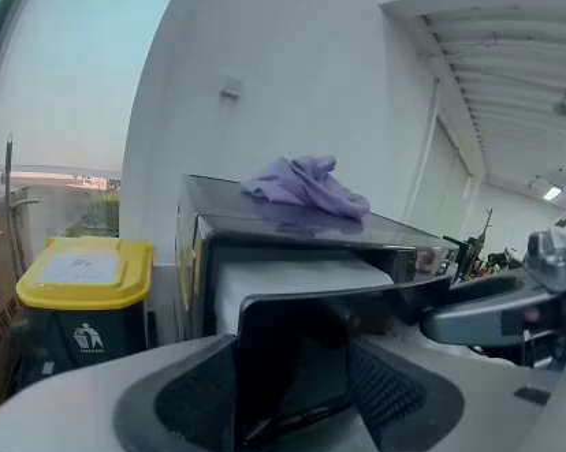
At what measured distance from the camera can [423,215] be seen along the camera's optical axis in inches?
103.78

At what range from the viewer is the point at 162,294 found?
0.719 metres

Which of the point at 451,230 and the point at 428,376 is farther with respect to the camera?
the point at 451,230

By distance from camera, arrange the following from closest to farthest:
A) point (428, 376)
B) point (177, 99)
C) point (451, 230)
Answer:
point (428, 376) → point (177, 99) → point (451, 230)

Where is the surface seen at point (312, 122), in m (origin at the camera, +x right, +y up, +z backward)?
(0.156, 0.563, -1.047)

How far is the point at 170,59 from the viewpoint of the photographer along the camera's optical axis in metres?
0.614

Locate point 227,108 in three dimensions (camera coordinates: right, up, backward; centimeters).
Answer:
(-23.6, 50.4, -80.7)

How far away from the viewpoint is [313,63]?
933 mm

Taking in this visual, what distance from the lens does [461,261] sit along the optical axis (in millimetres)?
2301

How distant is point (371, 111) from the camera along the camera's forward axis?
1257mm

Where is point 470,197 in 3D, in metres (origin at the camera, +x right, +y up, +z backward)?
(4.617, 0.766, -4.006)

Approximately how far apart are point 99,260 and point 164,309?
0.362m

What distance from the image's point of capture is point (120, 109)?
0.754 metres

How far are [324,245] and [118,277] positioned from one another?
0.568 meters

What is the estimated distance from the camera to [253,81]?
0.822 m

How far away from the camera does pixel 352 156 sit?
1.278m

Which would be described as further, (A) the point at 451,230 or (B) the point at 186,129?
(A) the point at 451,230

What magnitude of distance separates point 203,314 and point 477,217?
6171mm

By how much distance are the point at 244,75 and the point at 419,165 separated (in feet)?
6.218

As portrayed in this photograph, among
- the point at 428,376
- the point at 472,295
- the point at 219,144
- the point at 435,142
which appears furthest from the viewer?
the point at 435,142

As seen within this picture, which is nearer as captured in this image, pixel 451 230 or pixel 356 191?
pixel 356 191

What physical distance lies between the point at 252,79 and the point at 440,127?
2839mm

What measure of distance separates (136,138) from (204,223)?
778 mm
